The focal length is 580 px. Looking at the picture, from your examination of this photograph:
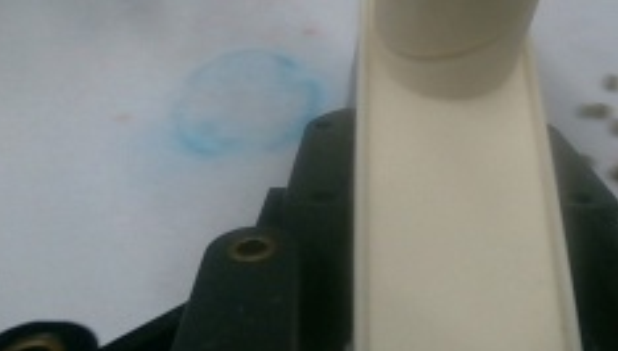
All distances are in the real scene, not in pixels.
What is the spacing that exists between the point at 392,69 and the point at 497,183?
25 mm

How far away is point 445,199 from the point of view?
79mm

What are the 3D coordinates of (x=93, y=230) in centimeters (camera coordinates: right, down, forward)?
(-6.3, 1.6, 18.0)

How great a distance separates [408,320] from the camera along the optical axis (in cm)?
7.1

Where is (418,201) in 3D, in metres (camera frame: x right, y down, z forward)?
(0.016, 0.004, 0.080)

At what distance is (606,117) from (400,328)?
0.434ft

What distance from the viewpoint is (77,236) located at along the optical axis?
0.180 meters

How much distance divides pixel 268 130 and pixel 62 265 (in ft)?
0.233

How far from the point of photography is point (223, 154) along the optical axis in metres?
0.186

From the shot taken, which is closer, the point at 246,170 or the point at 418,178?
the point at 418,178

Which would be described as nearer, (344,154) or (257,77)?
(344,154)

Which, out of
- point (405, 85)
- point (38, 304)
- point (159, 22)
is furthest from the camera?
point (159, 22)

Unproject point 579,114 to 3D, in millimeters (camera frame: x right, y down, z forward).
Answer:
(85, -19, 170)

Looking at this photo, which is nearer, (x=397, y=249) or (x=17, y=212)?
(x=397, y=249)

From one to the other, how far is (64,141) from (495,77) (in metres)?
0.156

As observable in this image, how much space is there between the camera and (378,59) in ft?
0.304

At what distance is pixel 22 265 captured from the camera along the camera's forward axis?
0.179m

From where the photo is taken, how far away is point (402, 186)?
0.082 m

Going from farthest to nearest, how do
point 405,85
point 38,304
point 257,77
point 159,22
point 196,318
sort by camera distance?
1. point 159,22
2. point 257,77
3. point 38,304
4. point 405,85
5. point 196,318

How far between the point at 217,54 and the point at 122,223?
0.222 ft

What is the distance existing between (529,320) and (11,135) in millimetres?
188

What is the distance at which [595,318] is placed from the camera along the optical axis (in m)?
0.072

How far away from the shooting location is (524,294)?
0.071 m
